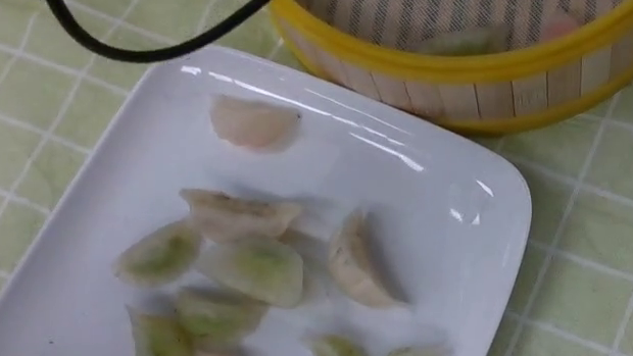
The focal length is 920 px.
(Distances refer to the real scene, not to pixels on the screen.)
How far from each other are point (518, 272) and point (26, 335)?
252 millimetres

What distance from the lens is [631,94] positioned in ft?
1.586

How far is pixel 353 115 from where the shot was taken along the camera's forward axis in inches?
19.75

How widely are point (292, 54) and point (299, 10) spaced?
0.243ft

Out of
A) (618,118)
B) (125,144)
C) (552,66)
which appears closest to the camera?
(552,66)

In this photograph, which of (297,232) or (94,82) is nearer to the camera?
(297,232)

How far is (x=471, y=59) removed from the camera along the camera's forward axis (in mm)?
439

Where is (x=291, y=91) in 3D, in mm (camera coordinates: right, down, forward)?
(-13, -47, 515)

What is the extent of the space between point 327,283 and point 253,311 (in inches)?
1.56

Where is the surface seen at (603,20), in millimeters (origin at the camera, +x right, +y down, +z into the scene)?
(135, -75, 430)

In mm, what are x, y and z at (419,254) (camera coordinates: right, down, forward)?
(52, 39, 469)

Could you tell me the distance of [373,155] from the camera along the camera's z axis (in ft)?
1.629

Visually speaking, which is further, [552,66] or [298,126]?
[298,126]

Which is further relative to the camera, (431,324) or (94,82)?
(94,82)

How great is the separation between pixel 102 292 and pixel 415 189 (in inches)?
6.70

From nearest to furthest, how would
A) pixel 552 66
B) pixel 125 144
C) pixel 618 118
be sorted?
pixel 552 66 < pixel 618 118 < pixel 125 144

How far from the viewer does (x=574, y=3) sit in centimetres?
48.4

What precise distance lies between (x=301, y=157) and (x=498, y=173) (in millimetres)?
110

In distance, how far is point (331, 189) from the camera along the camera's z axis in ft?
1.625

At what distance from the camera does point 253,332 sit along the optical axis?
474 millimetres

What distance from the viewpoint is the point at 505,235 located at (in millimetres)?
450

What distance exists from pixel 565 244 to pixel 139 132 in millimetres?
238

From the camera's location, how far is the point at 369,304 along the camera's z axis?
0.458 metres
